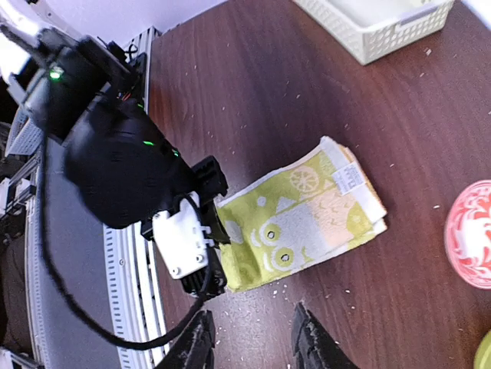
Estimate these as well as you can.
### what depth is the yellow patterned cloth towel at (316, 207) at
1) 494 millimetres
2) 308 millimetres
2)

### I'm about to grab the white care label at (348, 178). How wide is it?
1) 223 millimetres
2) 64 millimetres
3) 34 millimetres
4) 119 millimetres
3)

